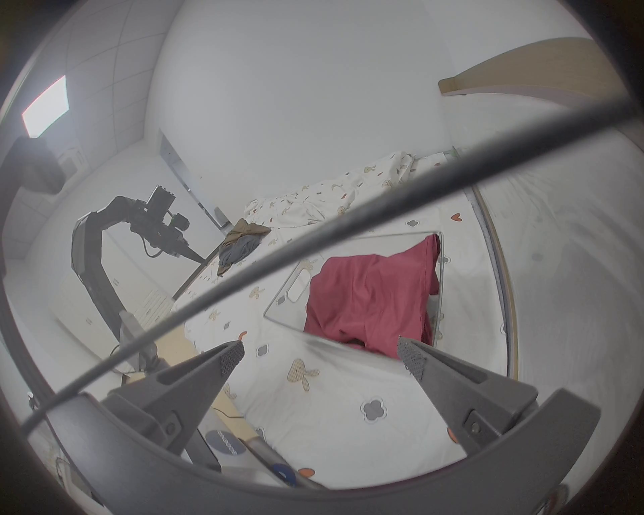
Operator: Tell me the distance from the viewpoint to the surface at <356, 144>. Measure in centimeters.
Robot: Around 105.0cm
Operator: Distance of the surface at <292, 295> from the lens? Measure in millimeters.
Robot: Around 582mm
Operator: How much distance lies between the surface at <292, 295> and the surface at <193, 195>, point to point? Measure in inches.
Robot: Around 165.3in
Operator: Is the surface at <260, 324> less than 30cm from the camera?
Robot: No
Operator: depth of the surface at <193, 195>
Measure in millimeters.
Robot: Around 3281mm
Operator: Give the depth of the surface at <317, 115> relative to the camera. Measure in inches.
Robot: Around 39.4in
